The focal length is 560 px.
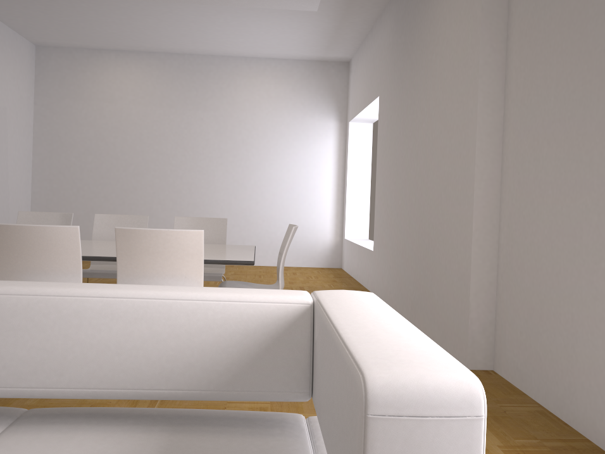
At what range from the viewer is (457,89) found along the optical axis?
164 inches

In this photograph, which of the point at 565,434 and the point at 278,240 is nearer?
the point at 565,434

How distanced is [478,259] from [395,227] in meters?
2.12

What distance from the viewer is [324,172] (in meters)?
9.50

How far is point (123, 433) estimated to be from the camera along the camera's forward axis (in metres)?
1.35

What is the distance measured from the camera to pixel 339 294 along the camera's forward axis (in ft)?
4.92

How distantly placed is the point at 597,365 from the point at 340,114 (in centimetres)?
728

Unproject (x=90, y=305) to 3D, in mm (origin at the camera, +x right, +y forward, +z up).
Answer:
(-523, 1385, -194)

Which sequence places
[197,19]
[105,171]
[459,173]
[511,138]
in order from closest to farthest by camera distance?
[511,138]
[459,173]
[197,19]
[105,171]

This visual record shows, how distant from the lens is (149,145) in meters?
9.26

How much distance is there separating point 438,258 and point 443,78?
1.45m

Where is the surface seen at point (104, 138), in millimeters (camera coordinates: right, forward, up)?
(-3271, 9193, 1466)

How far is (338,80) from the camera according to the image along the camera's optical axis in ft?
31.0

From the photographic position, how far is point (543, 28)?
129 inches

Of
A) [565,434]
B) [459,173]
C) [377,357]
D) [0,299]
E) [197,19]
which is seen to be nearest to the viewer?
[377,357]

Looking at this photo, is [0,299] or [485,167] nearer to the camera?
[0,299]

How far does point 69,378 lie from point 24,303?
216mm

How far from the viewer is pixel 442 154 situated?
4.49 metres

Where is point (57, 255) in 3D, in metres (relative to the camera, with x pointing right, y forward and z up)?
(-1.31, 3.00, -0.15)

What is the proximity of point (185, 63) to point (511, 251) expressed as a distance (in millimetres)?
7104

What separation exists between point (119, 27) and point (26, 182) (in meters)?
2.99

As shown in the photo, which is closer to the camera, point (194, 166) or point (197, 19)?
point (197, 19)

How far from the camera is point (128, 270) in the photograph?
10.0ft
